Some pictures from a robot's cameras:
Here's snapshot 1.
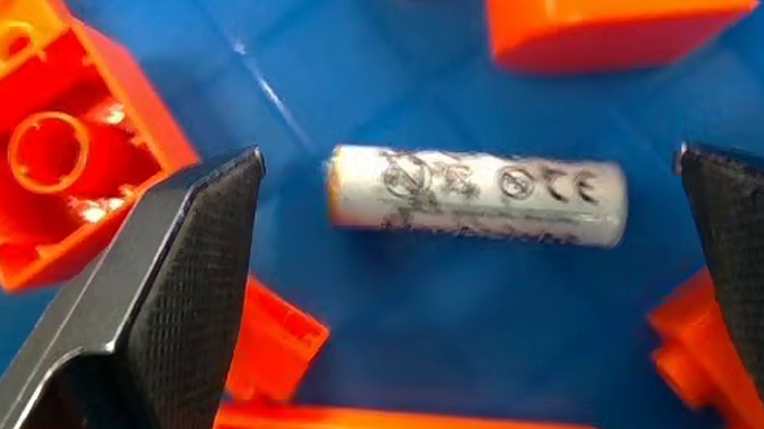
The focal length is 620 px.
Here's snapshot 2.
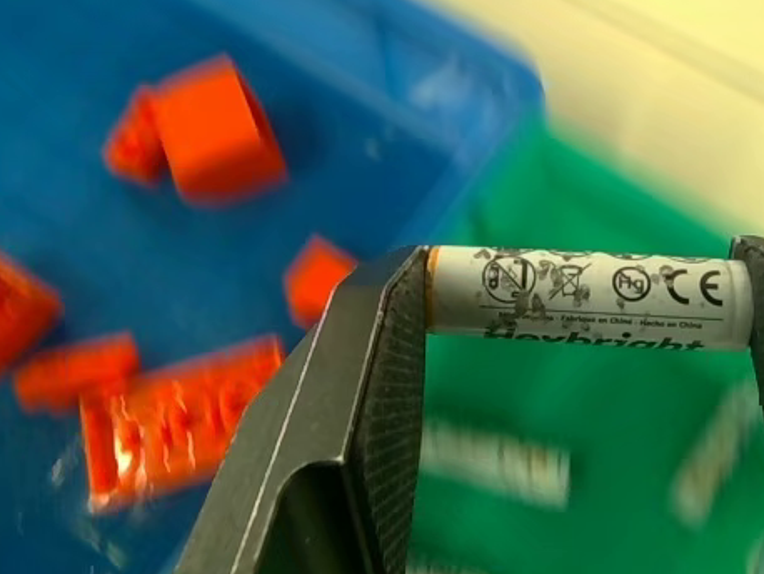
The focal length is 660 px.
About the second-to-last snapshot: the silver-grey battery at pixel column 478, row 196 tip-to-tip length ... 4.8 centimetres
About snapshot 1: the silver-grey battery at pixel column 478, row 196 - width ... 1.3 centimetres
